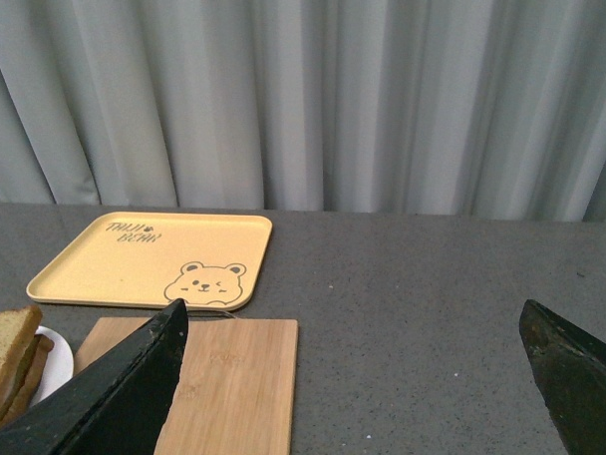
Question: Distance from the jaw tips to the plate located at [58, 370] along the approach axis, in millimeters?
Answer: 190 mm

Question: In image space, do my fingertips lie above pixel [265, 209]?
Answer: no

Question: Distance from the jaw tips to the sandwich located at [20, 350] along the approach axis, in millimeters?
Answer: 179 mm

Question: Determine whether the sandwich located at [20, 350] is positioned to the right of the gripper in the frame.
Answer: no

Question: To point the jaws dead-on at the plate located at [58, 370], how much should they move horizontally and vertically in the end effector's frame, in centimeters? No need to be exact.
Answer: left: 26 cm, then down: 26 cm

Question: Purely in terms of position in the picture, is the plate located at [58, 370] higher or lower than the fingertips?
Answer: lower

